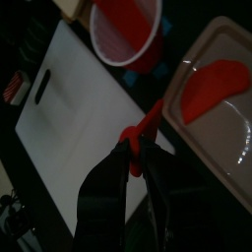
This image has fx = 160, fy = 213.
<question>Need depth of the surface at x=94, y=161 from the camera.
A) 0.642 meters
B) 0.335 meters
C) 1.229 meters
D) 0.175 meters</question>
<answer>B) 0.335 meters</answer>
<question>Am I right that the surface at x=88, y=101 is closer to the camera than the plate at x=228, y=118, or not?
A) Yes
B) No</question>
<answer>B) No</answer>
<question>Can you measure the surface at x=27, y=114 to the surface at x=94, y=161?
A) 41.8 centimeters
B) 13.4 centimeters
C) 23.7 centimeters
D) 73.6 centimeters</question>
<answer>C) 23.7 centimeters</answer>
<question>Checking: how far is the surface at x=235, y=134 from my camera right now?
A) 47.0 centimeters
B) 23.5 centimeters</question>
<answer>B) 23.5 centimeters</answer>
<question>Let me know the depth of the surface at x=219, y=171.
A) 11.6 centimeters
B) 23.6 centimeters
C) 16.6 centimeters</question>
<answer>B) 23.6 centimeters</answer>
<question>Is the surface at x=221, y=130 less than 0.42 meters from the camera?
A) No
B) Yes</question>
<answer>B) Yes</answer>
